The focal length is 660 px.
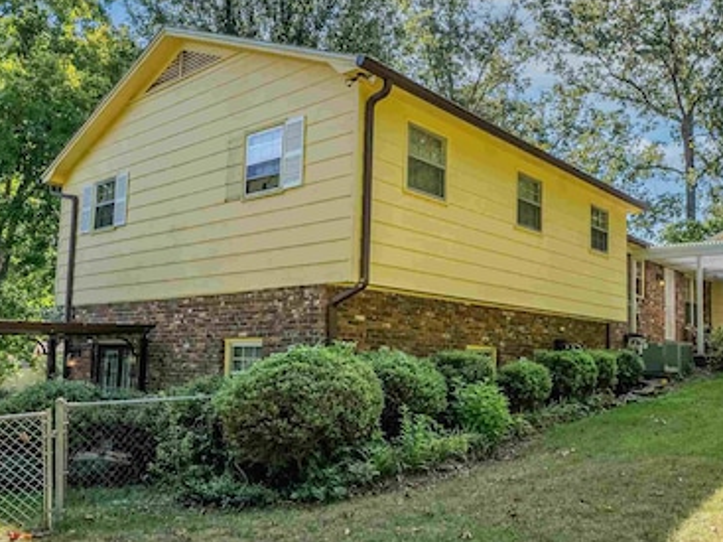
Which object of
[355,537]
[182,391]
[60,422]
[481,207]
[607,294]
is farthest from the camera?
[607,294]

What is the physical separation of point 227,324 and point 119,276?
11.4ft

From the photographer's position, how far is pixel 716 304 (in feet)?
64.6

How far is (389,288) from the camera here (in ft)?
29.3

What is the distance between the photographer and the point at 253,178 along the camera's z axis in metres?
10.2

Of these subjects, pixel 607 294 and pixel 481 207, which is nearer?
pixel 481 207

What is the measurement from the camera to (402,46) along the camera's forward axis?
23.8m

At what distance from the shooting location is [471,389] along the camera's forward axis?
8.36m

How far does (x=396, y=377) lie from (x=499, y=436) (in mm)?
1670

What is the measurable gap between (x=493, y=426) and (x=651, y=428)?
2.22 meters

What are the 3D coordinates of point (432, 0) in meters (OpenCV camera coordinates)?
(2.68, -9.80, 24.52)

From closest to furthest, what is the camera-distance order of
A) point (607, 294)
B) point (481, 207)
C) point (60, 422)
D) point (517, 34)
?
point (60, 422), point (481, 207), point (607, 294), point (517, 34)

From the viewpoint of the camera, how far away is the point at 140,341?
1182 centimetres

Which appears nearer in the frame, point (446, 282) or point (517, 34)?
point (446, 282)

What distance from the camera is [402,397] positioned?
7687 millimetres

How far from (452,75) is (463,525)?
21.8 meters

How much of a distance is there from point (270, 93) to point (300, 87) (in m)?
0.69

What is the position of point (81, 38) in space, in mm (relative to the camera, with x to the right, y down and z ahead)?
(-7172, -6021, 18708)

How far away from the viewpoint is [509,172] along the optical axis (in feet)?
36.2

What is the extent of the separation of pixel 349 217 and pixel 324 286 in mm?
979

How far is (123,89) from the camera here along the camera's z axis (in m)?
12.8

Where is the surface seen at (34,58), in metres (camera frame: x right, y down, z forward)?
(-7.52, -4.93, 16.87)

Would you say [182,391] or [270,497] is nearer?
[270,497]
